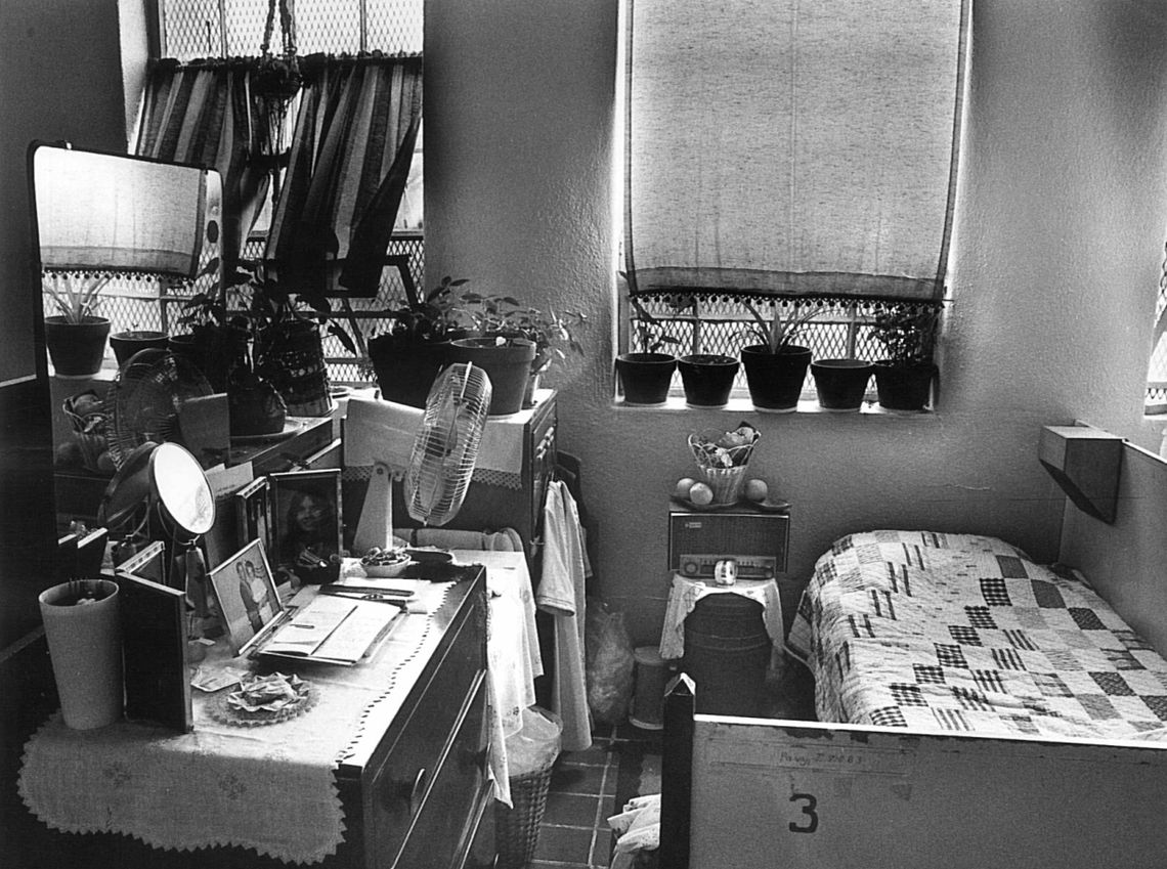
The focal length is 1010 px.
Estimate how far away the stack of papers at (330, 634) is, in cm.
204.7
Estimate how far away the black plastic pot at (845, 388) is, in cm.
405.5
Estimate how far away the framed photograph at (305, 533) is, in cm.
238.1
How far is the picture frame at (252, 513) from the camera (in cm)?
220.9
